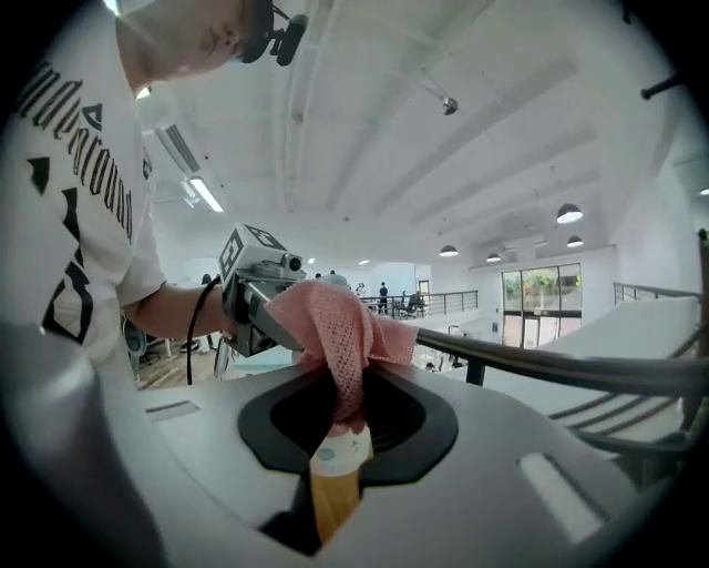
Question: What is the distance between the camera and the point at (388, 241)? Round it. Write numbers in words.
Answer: Eighteen feet

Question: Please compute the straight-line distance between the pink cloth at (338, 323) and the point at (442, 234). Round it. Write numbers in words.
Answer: Twenty-two feet

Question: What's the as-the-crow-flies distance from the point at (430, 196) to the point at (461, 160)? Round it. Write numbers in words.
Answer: Five feet

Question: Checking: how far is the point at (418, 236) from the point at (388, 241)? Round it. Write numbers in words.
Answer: Four feet

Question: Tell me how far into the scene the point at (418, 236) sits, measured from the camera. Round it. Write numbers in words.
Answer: Eighteen feet

